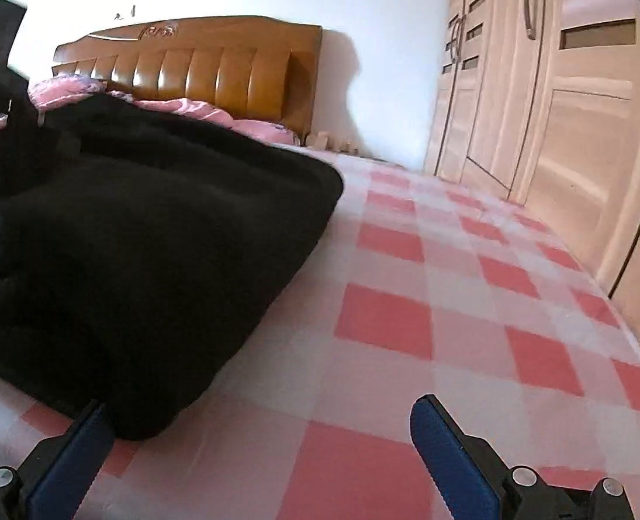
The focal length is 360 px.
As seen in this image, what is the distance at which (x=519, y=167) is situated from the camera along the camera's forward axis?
0.649 metres

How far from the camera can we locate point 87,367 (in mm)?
112

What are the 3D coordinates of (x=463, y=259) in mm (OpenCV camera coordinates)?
(134, -4, 319)

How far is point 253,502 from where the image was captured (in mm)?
107

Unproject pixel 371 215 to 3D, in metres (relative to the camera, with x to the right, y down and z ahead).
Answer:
(0.054, -0.047, 0.371)

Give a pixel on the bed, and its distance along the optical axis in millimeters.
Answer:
(466, 294), 263 millimeters

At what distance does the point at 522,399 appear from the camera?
17.4 cm

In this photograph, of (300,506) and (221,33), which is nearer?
(300,506)

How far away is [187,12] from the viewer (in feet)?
5.341

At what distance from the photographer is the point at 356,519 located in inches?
4.23

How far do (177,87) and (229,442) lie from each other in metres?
1.972

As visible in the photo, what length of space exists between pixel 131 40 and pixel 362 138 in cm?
147.5

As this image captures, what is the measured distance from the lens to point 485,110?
0.887 metres

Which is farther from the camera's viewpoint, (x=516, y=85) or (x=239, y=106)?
(x=239, y=106)

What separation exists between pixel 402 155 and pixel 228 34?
111.8 centimetres

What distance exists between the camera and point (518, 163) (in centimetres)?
66.2

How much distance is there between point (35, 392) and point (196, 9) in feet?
7.226

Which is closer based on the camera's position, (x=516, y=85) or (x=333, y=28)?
(x=516, y=85)
